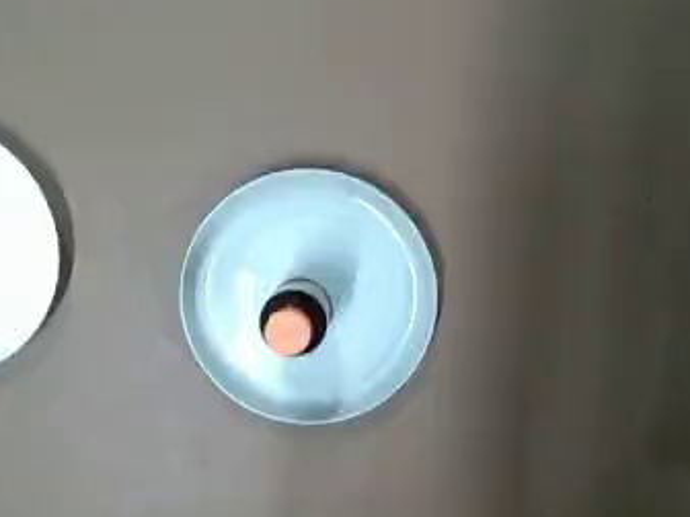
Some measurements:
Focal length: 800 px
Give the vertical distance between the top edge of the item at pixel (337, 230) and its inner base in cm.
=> 1.2
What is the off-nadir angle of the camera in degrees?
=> 5
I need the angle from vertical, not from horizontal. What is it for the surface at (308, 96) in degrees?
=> 90
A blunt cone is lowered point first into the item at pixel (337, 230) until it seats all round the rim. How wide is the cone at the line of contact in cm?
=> 17.1
